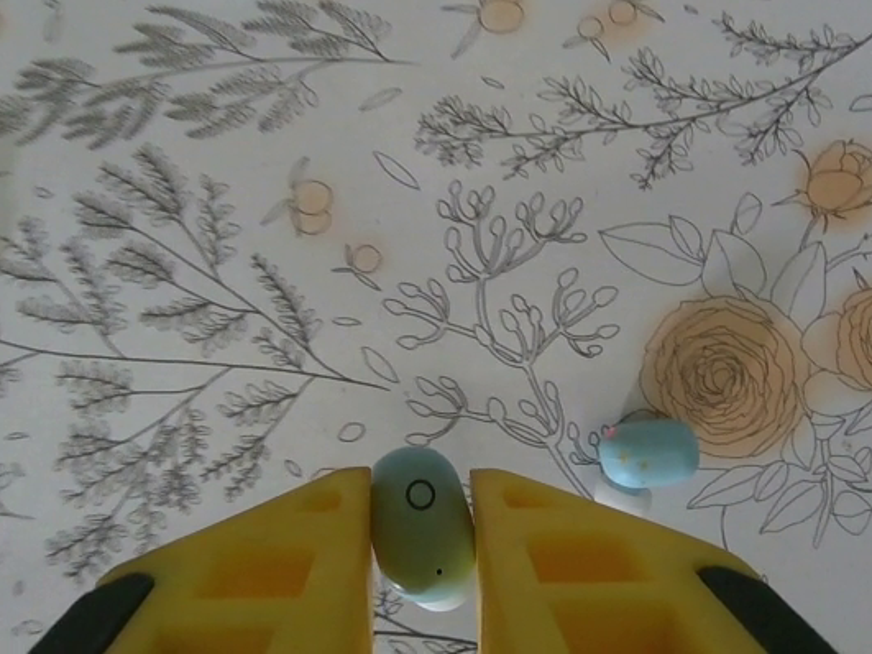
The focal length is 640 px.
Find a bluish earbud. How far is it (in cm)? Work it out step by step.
Pixel: (424, 526)
Edges: (423, 447), (423, 607)
Size in the image = 607 - 447 = 160 px
Actual size ≈ 2.2 cm
Depth = focal length × actual size / size in the image = 640 × 2.2 / 160 = 8.8 cm
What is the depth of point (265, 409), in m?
0.15
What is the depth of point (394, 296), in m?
0.16
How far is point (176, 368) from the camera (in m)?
0.16
